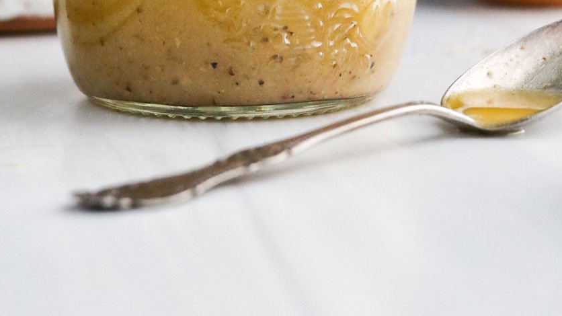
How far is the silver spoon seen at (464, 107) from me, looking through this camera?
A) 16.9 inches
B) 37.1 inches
A

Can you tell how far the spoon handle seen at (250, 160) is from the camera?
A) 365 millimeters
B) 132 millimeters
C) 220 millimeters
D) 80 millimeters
A

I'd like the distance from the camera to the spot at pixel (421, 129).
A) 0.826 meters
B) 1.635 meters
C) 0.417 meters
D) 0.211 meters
C

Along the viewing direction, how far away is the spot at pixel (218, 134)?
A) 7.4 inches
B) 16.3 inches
B

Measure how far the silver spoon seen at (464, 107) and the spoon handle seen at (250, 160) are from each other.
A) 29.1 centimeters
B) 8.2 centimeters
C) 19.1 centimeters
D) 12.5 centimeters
B

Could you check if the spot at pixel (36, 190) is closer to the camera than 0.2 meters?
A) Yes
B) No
B

